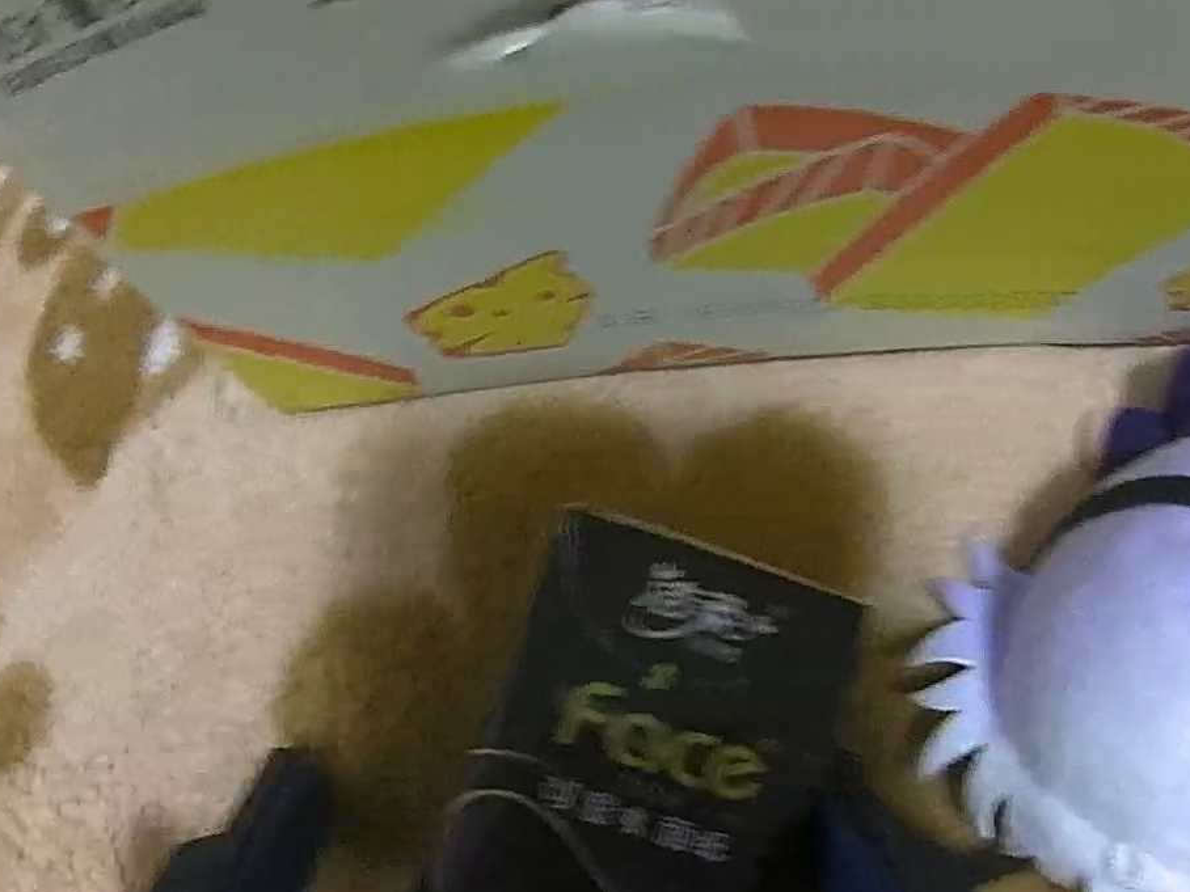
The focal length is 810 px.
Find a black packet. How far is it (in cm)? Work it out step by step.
Pixel: (659, 732)
Opposite edges: (488, 718), (796, 831)
Size in the image = sqrt((796 - 488)**2 + (831 - 718)**2) = 328 px
True size ~ 4.3 cm
Depth = focal length * true size / size in the image = 810 * 4.3 / 328 = 10.6 cm
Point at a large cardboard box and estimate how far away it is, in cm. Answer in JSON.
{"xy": [536, 41], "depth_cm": 6.5}
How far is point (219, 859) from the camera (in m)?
0.086
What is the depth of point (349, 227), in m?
0.091
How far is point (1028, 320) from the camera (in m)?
0.119
